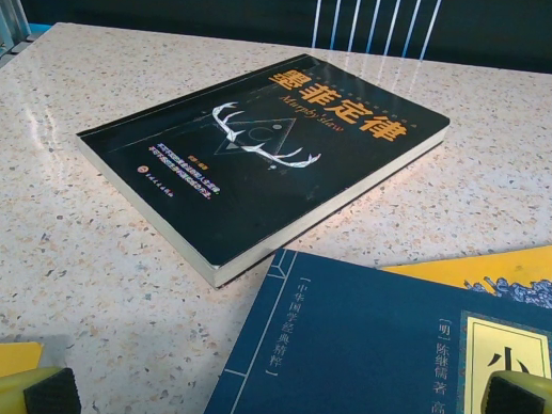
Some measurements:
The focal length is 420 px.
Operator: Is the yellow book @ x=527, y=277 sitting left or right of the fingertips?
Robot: right
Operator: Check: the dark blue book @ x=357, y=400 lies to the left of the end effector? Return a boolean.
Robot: false
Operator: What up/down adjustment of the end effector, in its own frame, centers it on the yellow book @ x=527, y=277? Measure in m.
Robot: down by 0.036 meters
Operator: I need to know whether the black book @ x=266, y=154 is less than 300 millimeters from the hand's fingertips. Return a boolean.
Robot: true
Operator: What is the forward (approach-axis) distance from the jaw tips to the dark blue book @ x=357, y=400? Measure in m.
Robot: 0.040 meters
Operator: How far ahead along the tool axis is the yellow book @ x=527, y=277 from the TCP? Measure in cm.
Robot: 10.6 centimeters
